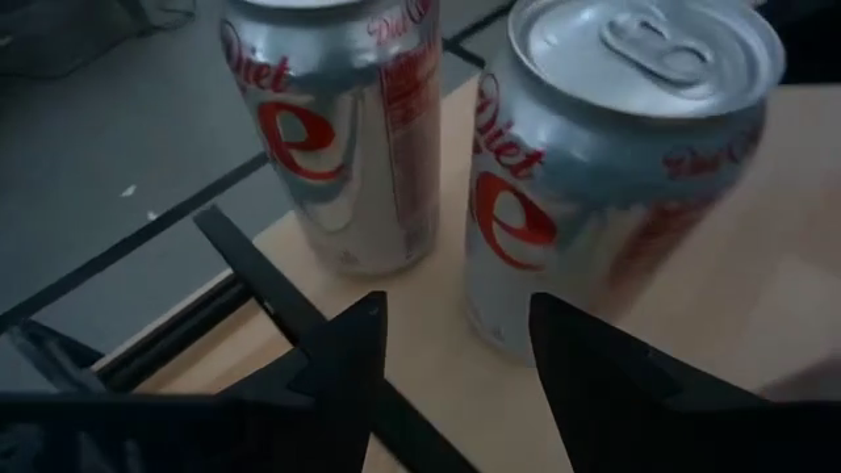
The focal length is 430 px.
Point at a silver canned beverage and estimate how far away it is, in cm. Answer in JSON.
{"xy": [334, 59], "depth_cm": 10.8}
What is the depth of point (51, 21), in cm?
216.6
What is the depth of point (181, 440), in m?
0.035
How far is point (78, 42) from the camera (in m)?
2.070
